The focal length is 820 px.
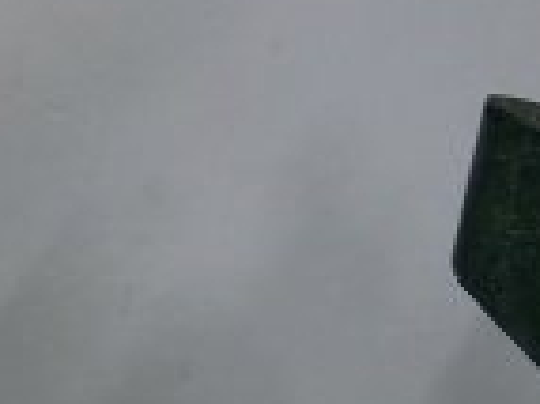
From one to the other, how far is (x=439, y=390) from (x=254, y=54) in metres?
0.07

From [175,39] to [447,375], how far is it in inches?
2.96

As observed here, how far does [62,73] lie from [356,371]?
0.07 metres

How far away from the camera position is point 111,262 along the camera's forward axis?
0.13 metres

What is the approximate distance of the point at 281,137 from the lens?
149mm

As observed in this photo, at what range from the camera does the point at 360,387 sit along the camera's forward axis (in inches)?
5.09

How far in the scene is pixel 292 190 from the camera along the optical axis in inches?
5.67

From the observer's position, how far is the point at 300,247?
0.14m

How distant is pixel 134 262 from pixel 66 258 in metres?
0.01

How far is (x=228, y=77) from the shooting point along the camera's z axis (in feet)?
0.50

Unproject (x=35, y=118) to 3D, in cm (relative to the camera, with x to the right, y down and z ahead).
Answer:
(-4.2, -1.5, 14.4)

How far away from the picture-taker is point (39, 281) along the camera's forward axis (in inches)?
5.12

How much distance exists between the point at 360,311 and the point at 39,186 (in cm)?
5.6

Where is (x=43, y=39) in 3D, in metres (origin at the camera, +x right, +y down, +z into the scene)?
(-0.044, -0.032, 0.153)

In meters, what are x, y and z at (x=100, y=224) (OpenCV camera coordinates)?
(-0.029, 0.004, 0.136)

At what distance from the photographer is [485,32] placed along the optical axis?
16.5 centimetres

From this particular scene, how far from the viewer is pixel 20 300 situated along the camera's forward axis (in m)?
0.13

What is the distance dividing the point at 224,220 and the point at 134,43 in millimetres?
41
